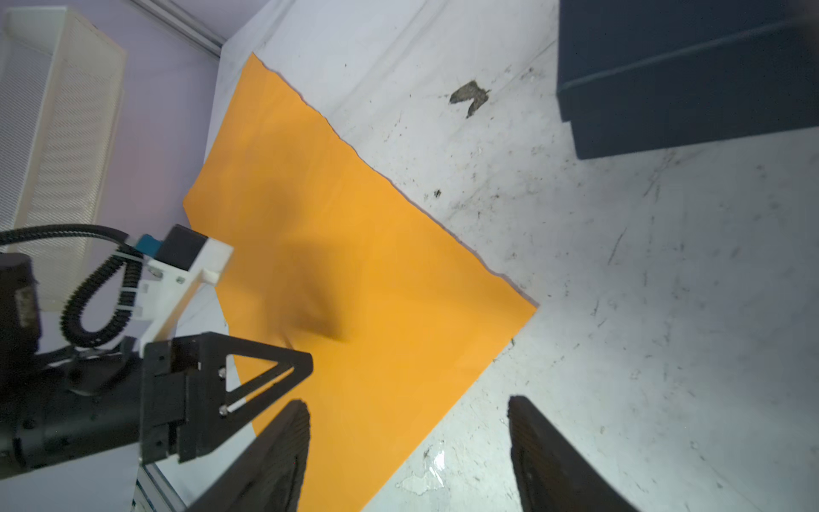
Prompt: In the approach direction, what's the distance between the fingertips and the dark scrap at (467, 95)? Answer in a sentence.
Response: For the fingertips to be even with the dark scrap at (467, 95), the arm must advance 18.6cm.

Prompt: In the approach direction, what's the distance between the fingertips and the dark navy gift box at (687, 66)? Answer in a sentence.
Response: For the fingertips to be even with the dark navy gift box at (687, 66), the arm must advance 4.8cm.

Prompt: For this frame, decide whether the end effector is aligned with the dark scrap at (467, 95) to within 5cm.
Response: nope

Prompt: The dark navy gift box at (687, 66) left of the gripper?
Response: nope

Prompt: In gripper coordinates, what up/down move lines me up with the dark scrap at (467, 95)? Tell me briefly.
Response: Go 8.6cm up.

